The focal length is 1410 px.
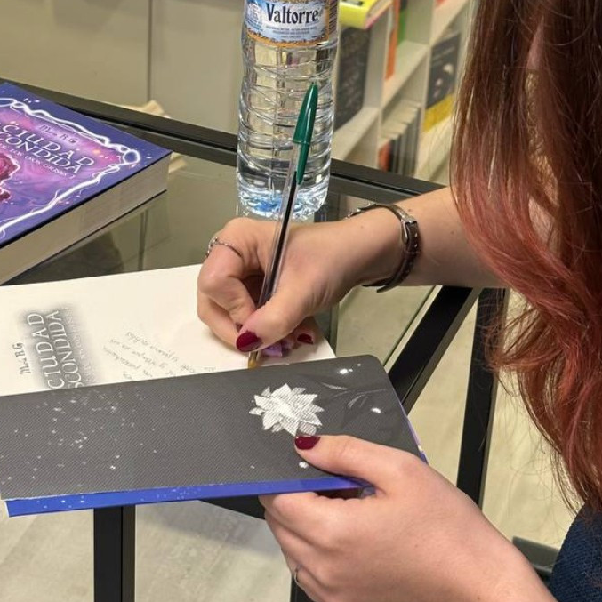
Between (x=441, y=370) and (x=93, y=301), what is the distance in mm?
1285

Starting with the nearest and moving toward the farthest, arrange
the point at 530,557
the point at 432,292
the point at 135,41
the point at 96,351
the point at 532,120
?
the point at 532,120, the point at 96,351, the point at 432,292, the point at 530,557, the point at 135,41

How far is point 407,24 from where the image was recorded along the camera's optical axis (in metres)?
2.98

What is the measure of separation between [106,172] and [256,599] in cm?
95

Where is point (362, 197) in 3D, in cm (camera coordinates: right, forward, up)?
(5, 124, 9)

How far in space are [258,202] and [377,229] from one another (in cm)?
17

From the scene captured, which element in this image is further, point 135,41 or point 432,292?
point 135,41

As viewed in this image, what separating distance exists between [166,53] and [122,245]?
5.04 ft

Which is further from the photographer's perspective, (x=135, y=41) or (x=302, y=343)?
(x=135, y=41)

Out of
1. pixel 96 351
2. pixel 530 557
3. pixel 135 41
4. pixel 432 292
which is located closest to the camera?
pixel 96 351

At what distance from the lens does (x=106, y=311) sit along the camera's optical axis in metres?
1.01

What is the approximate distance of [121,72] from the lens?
2.65 meters

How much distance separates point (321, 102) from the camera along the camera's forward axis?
1.23 m

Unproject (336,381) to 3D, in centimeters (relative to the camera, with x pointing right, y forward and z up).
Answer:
(2, 92, -5)

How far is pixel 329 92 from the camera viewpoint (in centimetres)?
126

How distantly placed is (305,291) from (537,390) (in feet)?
0.59

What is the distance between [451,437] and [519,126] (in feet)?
4.70

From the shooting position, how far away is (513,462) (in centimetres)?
222

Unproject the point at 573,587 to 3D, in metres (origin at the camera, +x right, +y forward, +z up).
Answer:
(0.20, 1.04, -0.21)

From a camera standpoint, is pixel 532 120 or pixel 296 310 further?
pixel 296 310

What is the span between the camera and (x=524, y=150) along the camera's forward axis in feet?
2.72

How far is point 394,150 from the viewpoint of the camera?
118 inches

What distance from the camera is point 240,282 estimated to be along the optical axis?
1007 millimetres
